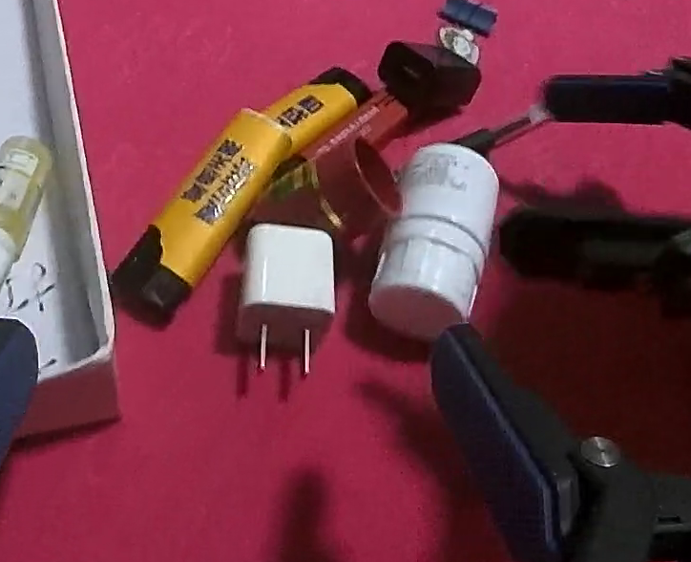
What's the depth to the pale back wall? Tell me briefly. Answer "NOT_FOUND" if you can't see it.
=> NOT_FOUND
What's the camera's distance to the point at x=273, y=355? Answer in a sentence.
=> Looking through the camera, the point at x=273, y=355 is about 179mm away.
As seen in the photo, which lies farther from the camera: the point at x=247, y=310 or the point at x=684, y=6? Answer in a sentence.
=> Ranking the point at x=247, y=310 and the point at x=684, y=6 by depth, the farther comes out as the point at x=684, y=6.
Can you tell how far the small yellow dropper bottle is from the camera? Answer in a sentence. Answer "NOT_FOUND" if you can't see it.
=> The z-distance from the camera to the small yellow dropper bottle is 159mm.
